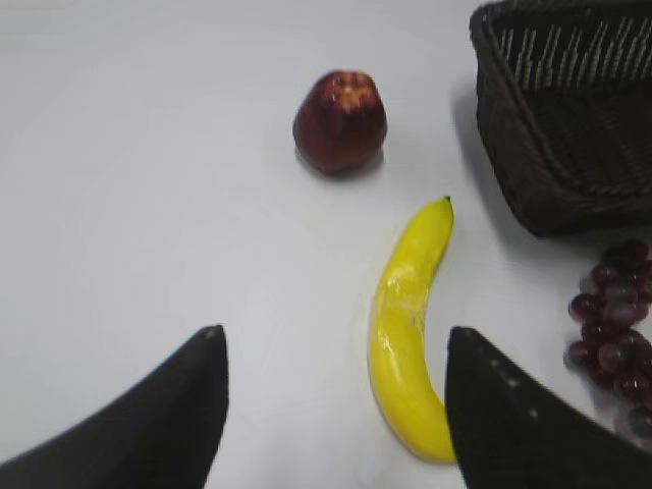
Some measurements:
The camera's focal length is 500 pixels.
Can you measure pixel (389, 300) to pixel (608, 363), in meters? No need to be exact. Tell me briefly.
~0.13 meters

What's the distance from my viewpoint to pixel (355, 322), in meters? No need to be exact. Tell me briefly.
Its depth is about 0.34 meters.

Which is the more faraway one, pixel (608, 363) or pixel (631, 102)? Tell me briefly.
Looks like pixel (631, 102).

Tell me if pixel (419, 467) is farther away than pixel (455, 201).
nope

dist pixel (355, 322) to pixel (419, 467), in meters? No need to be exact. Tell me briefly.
0.09 meters

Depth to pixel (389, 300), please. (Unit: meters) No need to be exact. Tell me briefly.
Its depth is about 0.32 meters.

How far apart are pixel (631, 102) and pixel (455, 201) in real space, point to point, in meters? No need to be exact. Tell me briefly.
I get 0.19 meters.

